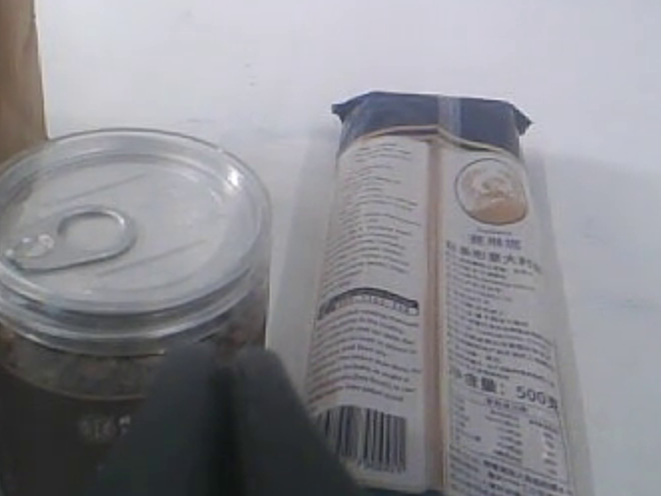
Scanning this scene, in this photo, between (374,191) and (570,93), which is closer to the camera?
(374,191)

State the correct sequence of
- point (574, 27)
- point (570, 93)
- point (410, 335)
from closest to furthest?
point (410, 335) → point (570, 93) → point (574, 27)

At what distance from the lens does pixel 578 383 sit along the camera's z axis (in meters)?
0.395

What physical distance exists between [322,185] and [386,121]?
0.045 metres

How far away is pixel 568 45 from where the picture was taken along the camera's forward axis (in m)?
0.646

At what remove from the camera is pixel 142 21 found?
24.90 inches

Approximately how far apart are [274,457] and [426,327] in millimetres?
279

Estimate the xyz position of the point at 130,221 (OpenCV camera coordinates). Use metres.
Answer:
(-0.053, -0.007, 0.259)

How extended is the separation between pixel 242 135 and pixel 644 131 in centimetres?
22.0

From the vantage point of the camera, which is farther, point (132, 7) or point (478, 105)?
point (132, 7)

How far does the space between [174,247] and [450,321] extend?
15.0 cm

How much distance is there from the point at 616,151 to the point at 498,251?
0.524 feet

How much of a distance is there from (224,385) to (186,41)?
0.533 meters

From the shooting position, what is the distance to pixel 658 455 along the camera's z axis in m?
0.370

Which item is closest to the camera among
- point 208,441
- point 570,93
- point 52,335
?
point 208,441

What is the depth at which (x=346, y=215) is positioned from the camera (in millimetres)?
432

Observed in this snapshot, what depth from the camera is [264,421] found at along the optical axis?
0.323 feet

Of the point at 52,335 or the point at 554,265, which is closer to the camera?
the point at 52,335

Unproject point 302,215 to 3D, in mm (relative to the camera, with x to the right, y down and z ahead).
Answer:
(-13, -16, 469)

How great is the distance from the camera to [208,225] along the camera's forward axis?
0.259m

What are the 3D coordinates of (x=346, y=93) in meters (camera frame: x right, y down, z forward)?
(0.010, -0.090, 0.571)

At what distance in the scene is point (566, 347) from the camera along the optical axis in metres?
0.411

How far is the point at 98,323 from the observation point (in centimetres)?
23.2
